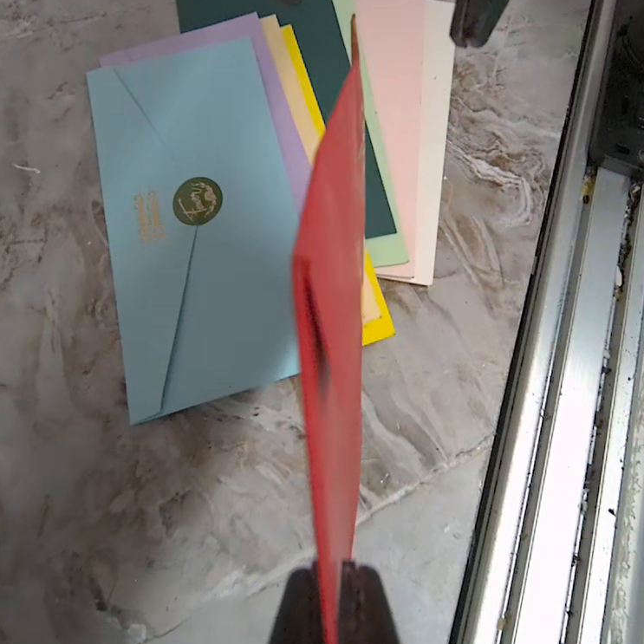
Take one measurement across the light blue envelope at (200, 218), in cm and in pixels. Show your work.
True size ≈ 22.2 cm
Opposite edges: (180, 52), (223, 395)
Size in pixels = √((223 − 180)² + (395 − 52)²) = 346 px
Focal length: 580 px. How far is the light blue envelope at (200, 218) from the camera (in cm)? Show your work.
Distance = focal length × true size / size in pixels = 580 × 22.2 / 346 = 37.2 cm
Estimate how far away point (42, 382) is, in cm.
30.4
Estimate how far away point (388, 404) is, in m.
0.32
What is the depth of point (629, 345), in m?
0.34
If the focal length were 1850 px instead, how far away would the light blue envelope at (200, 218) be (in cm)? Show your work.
Distance = focal length × true size / size in pixels = 1850 × 22.2 / 346 = 118.7 cm
